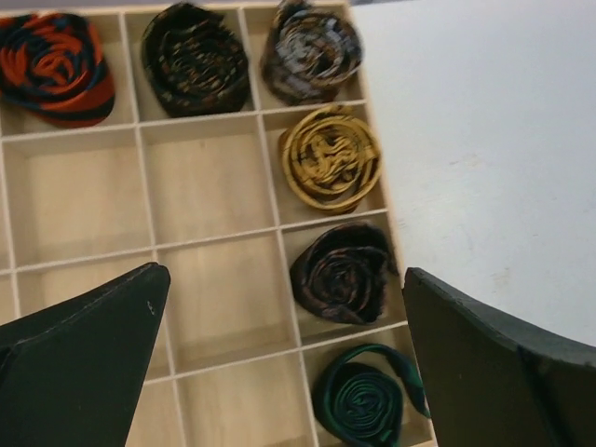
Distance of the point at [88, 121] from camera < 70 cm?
yes
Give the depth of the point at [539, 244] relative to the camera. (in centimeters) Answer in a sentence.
It's about 47.1 cm away.
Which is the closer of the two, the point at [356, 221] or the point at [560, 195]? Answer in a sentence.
It's the point at [356, 221].
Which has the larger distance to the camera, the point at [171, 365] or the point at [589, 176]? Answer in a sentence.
The more distant is the point at [589, 176].
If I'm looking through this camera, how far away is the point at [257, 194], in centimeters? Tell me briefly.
Roughly 40.5 cm.
